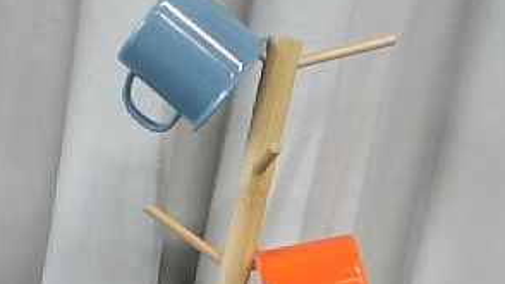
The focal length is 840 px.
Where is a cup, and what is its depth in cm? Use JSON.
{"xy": [191, 50], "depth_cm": 49.4}
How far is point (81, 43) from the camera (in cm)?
69.1
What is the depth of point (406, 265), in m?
0.73
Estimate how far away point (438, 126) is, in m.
0.69
